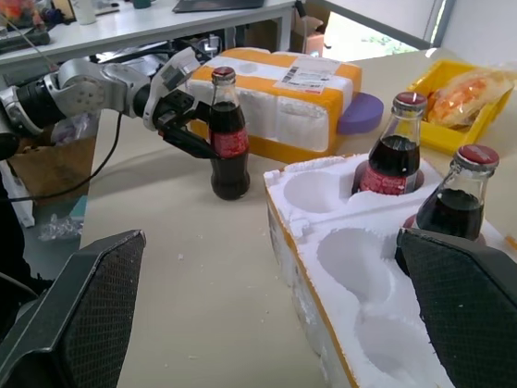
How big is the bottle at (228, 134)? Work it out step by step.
Physical span ≈ 17.4 cm
Opposite edges: (226, 66), (231, 199)
Span in pixels = √((231 − 226)² + (199 − 66)²) = 133 px
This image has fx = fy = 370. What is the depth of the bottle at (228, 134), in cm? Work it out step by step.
Distance = focal length × physical span ÷ span in pixels = 370 × 17.4 ÷ 133 = 48.4 cm
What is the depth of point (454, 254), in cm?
7.8
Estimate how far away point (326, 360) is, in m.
0.29
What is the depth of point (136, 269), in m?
0.09
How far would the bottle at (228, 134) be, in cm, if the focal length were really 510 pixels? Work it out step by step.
Distance = focal length × physical span ÷ span in pixels = 510 × 17.4 ÷ 133 = 66.7 cm
